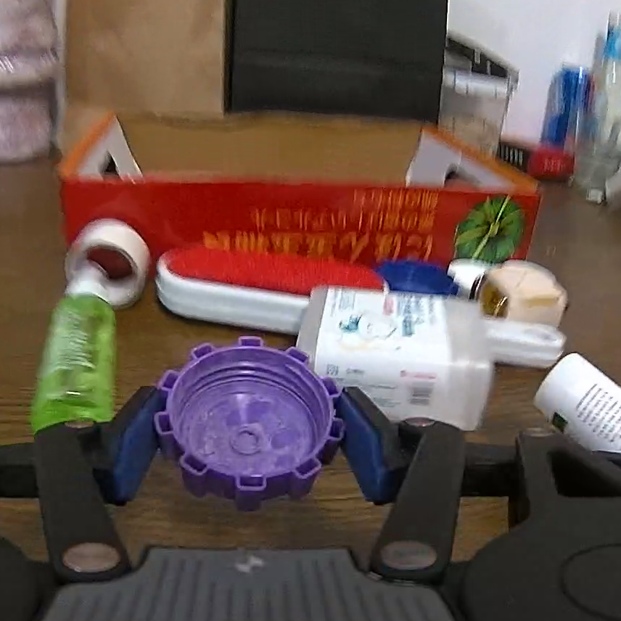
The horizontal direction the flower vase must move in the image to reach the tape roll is right.
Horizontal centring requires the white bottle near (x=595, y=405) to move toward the left.
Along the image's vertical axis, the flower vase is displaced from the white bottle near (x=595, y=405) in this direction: up.
